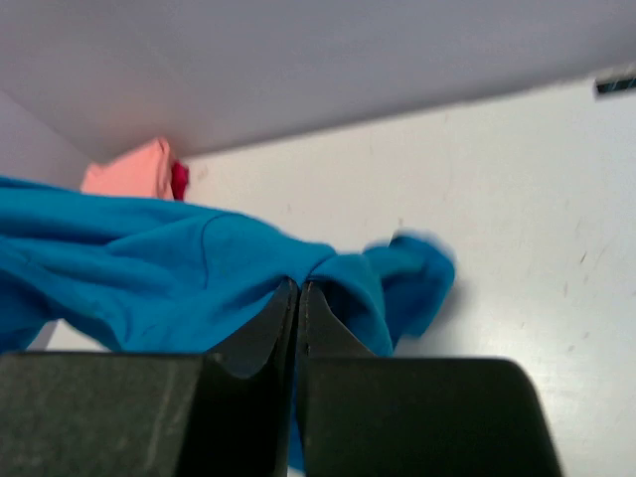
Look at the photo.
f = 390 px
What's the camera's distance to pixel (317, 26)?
57.5 cm
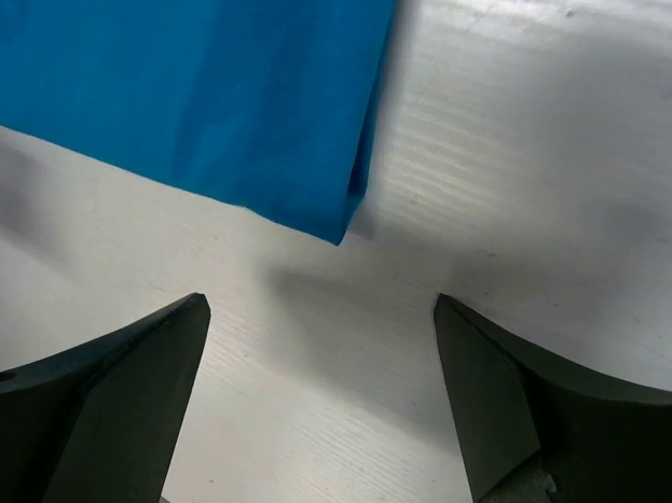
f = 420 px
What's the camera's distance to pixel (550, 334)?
13.4 cm
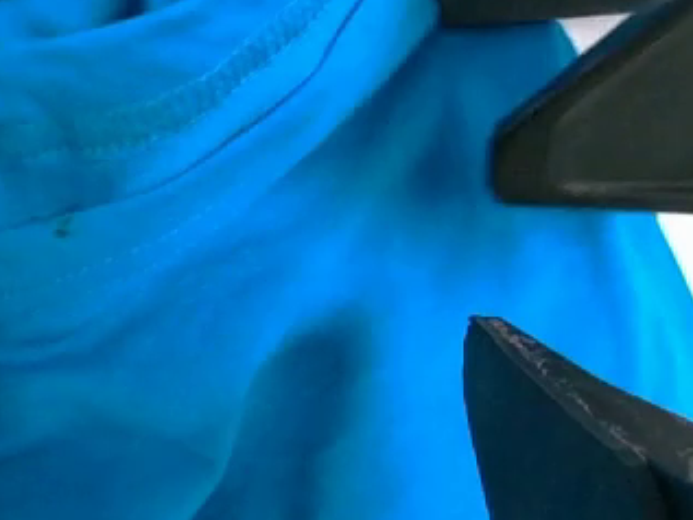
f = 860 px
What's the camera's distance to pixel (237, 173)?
16.2 cm
